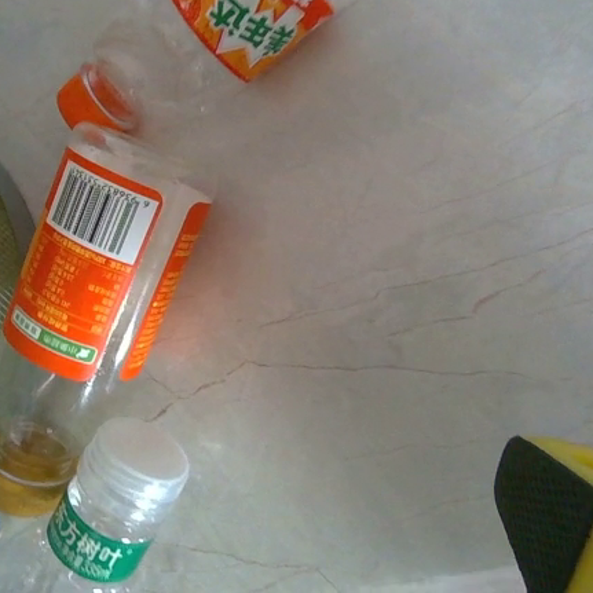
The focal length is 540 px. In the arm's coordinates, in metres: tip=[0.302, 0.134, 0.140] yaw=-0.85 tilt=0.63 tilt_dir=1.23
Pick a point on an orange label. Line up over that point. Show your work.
Orange label: at (99, 215)
Going straight down, the gripper lands at: (337, 376)
Gap right in the picture ≈ -0.070 m
Gap up in the picture ≈ 0.060 m
Picture right, in the arm's axes = (cos(yaw), sin(yaw)) = (cos(-0.85), sin(-0.85)) = (0.660, -0.751)
Picture up, in the arm's axes = (-sin(yaw), cos(yaw)) = (0.751, 0.660)
Move = gap right * picture right + gap up * picture up = -0.070 * (0.660, -0.751) + 0.060 * (0.751, 0.660) = (-0.001, 0.092) m
New position = tip + move = (0.302, 0.134) + (-0.001, 0.092) = (0.301, 0.226) m
Distance to move = sqrt((-0.001)^2 + 0.092^2) = 0.092 m
Lined up before the move (within 0.02 m)? 0.092 >= 0.02, so no
